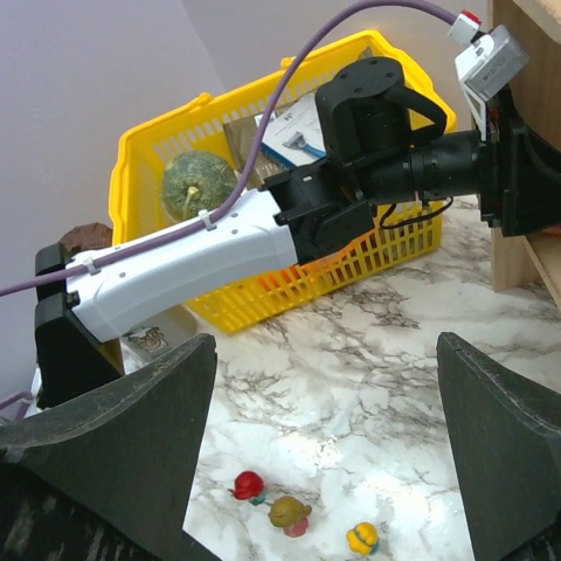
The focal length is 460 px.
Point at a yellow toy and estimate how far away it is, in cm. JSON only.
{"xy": [361, 538], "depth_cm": 47.5}
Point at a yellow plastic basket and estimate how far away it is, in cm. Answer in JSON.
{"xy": [244, 303], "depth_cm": 68.5}
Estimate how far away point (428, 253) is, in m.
0.741
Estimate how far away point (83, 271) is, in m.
0.359
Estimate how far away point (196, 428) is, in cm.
13.0
